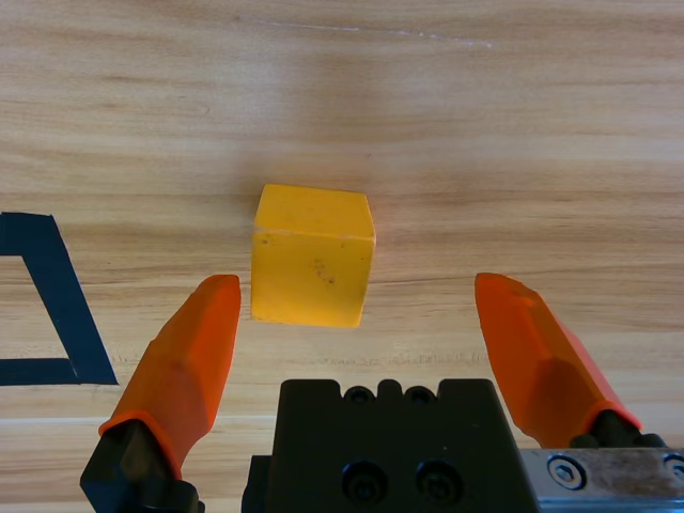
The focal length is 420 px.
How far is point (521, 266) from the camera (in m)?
0.193
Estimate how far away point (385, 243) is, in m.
0.184
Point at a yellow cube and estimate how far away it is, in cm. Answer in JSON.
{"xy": [314, 234], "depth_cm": 13.4}
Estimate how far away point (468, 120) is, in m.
0.155
